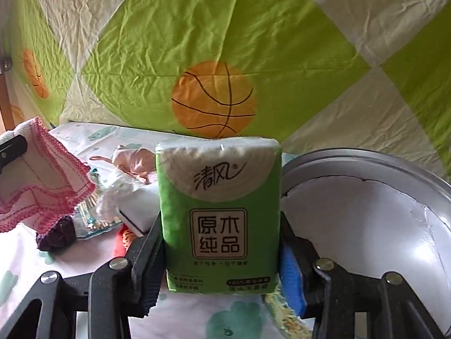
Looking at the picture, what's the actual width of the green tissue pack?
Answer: about 47 mm
